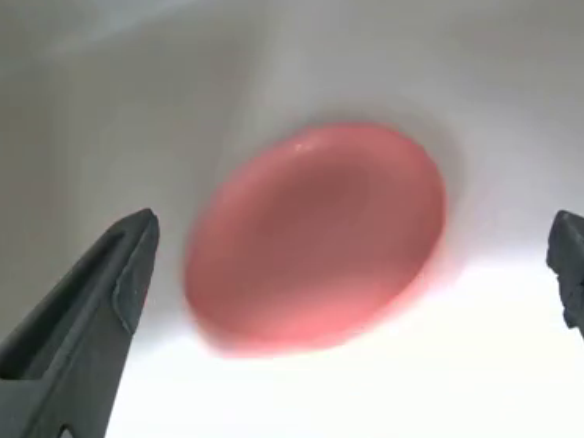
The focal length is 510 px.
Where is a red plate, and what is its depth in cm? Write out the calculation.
Position in the image: (317, 229)
Edge pixels: (196, 318), (431, 161)
Apparent span = sqrt((431 - 196)^2 + (318 - 161)^2) = 283 px
Physical span ≈ 16.3 cm
Depth = focal length * physical span / apparent span = 510 * 16.3 / 283 = 29.4 cm
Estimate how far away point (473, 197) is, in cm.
28.0
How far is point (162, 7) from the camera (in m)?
0.575
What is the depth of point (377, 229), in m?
0.277
